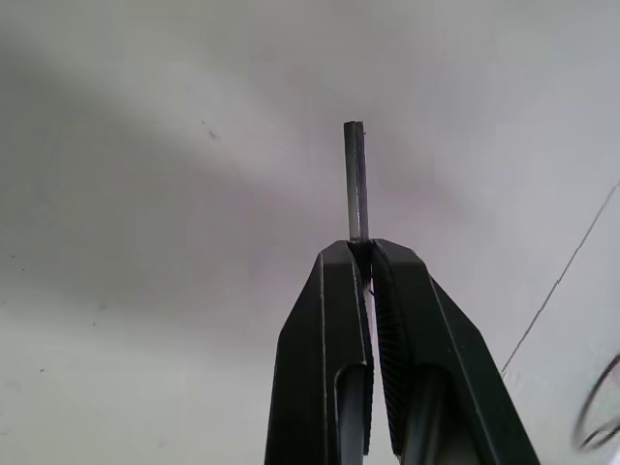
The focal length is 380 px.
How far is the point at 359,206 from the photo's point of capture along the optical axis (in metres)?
0.10

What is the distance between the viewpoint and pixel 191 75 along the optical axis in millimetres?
126

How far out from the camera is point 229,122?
136mm

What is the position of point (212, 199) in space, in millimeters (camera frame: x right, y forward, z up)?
(-35, 140, 12)

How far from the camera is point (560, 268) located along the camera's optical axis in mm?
300

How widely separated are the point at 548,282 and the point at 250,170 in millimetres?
266

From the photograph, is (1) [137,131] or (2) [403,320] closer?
(2) [403,320]

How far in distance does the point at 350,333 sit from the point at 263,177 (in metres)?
0.09

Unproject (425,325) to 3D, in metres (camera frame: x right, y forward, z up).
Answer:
(0.020, 0.065, -0.016)

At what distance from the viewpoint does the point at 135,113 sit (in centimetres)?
12.1

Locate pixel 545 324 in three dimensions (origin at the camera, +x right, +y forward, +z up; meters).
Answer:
(0.198, 0.319, -0.077)

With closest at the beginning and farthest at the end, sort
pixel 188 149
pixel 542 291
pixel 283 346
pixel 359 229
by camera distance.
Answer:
pixel 283 346 → pixel 359 229 → pixel 188 149 → pixel 542 291

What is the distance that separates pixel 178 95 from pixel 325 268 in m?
0.08

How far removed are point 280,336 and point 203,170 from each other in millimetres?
88

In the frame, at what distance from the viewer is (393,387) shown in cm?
6.8

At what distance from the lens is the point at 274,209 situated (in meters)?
0.15

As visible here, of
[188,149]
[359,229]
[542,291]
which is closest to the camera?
[359,229]

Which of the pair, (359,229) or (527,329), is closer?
(359,229)

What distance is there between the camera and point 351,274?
0.08m

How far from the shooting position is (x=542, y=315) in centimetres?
31.0

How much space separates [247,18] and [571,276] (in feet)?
1.05

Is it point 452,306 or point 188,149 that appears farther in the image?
point 188,149

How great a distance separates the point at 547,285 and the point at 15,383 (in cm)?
33.1
